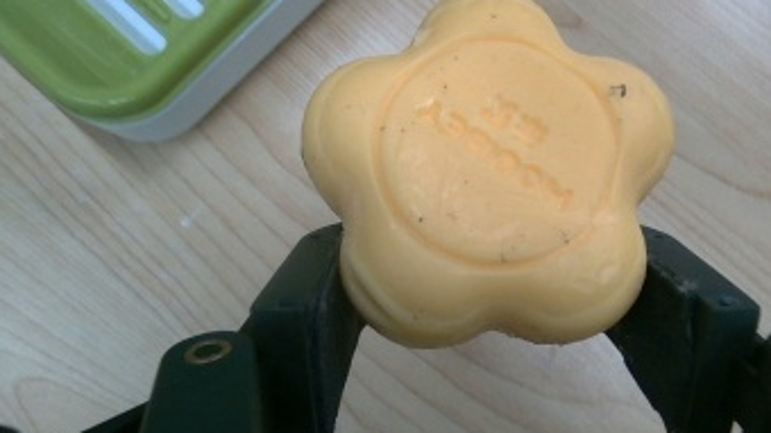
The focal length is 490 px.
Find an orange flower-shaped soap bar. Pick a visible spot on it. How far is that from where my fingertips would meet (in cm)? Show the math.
Where the fingertips would meet: pixel (493, 273), depth: about 11.2 cm
Orange flower-shaped soap bar: pixel (486, 137), depth: about 6.2 cm
Forward = object depth - fingertip depth = 6.2 - 11.2 = -5.0 cm
Right of the fingertips: about -0.5 cm
Down from the fingertips: about -2.0 cm
Distance = sqrt(forward^2 + right^2 + down^2) = sqrt((-5.0)^2 + (-0.5)^2 + (-2.0)^2) = 5.4 cm
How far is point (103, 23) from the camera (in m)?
0.16
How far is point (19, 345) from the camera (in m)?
0.16
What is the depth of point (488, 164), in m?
0.06
